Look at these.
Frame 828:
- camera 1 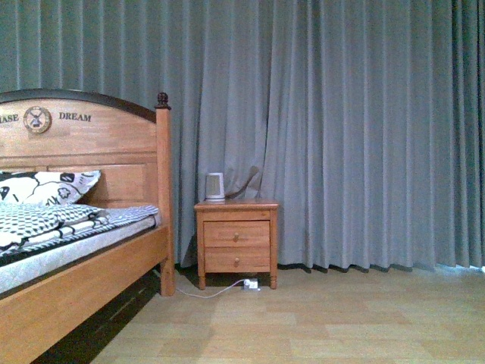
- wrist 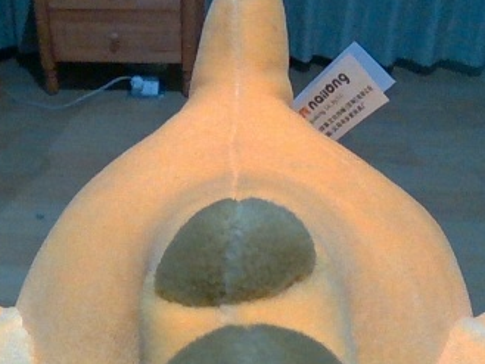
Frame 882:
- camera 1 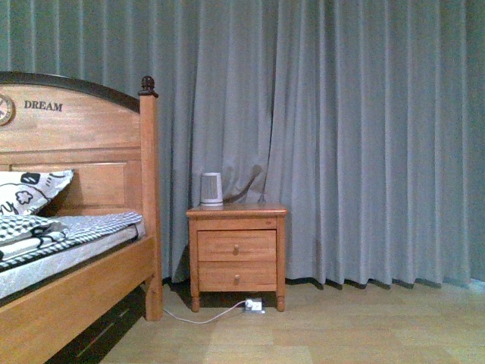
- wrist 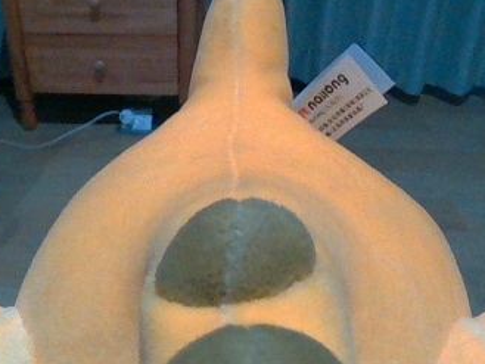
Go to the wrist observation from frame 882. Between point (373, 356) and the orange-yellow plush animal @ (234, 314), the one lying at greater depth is point (373, 356).
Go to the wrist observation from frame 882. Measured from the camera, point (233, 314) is 2.9 inches away.
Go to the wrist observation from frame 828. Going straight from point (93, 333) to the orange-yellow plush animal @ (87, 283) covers 0.4 inches.
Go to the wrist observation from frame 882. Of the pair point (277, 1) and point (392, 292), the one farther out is point (277, 1).
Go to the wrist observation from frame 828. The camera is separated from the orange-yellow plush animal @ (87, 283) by 4.7 inches.
